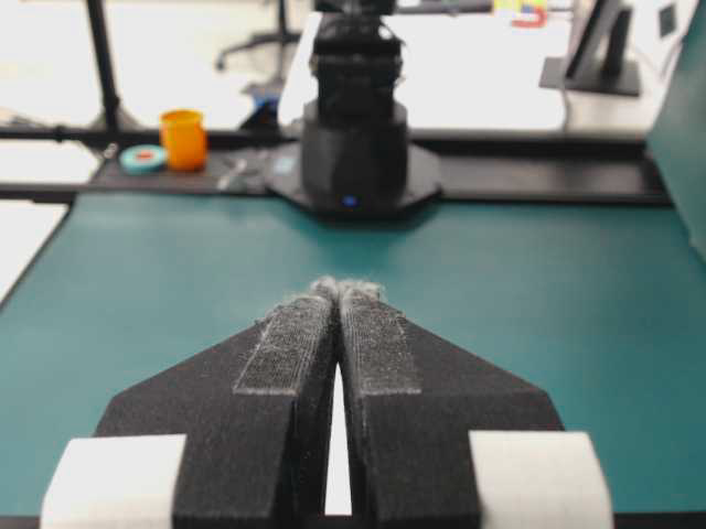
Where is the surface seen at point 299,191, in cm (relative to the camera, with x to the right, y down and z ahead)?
(-5.4, -9.2, 78.4)

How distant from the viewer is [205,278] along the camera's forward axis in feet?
2.207

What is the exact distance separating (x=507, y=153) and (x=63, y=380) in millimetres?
628

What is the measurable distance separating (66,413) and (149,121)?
0.583 m

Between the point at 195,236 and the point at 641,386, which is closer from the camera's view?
the point at 641,386

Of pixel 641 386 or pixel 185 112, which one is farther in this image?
pixel 185 112

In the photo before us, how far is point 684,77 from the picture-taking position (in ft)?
2.664

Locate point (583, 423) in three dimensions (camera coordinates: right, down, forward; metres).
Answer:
(0.172, 0.109, 0.527)

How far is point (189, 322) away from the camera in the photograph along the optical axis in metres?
0.616

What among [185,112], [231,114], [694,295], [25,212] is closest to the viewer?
[694,295]

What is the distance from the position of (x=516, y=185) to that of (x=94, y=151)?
53.4 centimetres

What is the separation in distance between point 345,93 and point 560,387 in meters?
0.354

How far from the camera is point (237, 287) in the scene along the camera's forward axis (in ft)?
2.173

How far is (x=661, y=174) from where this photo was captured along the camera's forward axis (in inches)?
33.85

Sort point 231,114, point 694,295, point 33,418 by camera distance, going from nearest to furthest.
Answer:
point 33,418 < point 694,295 < point 231,114

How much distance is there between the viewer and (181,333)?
0.602 meters

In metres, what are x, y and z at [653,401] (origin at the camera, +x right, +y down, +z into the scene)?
(0.234, 0.097, 0.549)

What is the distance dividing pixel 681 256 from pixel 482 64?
66.7cm

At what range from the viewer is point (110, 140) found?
93.6 centimetres

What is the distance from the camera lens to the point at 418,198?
0.774 meters

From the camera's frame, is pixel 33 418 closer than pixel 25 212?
Yes

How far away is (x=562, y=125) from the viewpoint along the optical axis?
1.050m

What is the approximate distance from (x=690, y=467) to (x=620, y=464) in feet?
0.156
